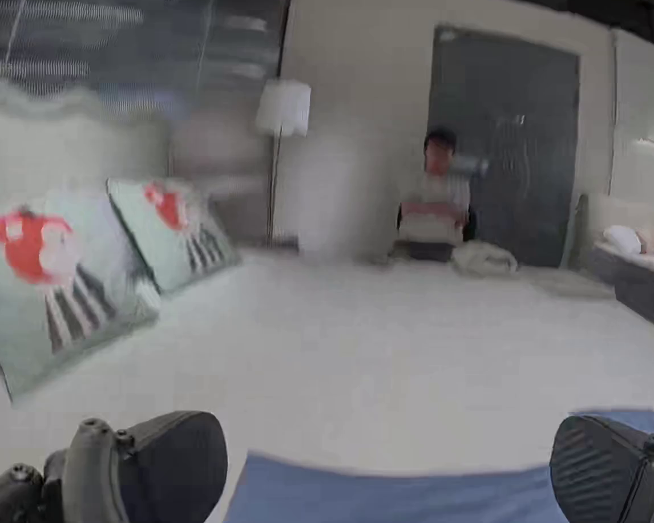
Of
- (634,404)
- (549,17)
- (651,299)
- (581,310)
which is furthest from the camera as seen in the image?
(549,17)

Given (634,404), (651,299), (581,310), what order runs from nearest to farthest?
(634,404) < (581,310) < (651,299)

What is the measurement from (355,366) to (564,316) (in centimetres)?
63.2

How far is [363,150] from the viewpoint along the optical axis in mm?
2658

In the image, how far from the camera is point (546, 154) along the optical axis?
2.333m

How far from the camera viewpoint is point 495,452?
1.107 feet

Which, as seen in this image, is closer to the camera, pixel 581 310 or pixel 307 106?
pixel 581 310

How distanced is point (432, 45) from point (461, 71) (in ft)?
1.160

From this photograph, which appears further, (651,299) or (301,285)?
(651,299)

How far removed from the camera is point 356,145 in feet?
8.725

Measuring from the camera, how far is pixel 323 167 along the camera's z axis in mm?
2743

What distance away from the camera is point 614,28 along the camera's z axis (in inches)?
69.29

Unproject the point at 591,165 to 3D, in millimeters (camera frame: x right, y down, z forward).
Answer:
(2410, -932, 2230)

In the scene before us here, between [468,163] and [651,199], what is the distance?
206.9cm

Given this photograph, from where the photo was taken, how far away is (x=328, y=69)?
2567 mm

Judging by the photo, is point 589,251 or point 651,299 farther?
point 589,251

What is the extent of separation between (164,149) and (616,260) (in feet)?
10.001

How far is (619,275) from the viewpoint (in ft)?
5.666

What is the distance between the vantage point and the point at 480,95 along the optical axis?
7.716 ft

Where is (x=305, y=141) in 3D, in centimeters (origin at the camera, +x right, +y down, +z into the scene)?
(-21.3, -104.4, 272.3)

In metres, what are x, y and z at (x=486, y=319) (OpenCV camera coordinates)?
(0.403, 0.150, 0.748)

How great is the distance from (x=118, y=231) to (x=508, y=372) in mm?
1108

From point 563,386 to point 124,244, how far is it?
119.1cm
